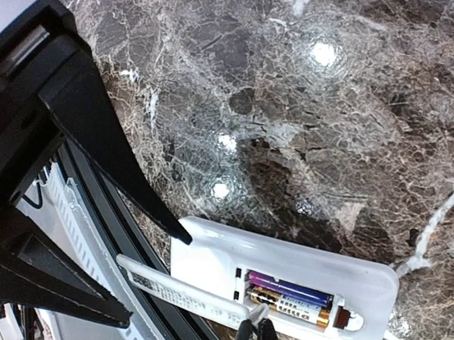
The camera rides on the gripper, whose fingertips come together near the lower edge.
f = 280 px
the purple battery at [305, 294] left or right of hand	Right.
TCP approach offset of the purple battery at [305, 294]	3 cm.
